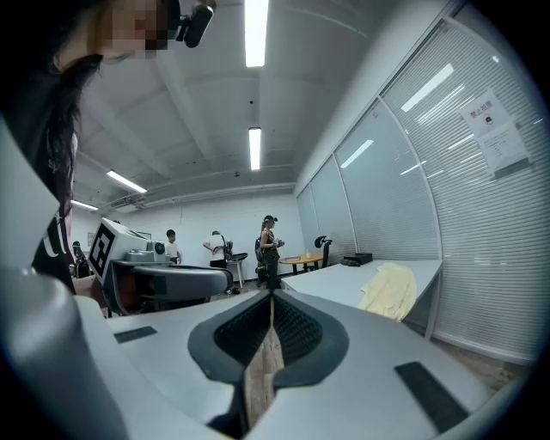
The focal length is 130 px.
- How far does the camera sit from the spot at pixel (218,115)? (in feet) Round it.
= 7
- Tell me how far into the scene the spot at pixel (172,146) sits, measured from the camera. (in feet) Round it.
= 8
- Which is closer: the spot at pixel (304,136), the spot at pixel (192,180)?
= spot at pixel (304,136)
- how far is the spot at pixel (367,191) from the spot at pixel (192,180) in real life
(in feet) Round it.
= 15
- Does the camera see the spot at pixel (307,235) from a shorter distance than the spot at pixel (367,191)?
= No.
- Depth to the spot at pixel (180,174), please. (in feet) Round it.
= 12
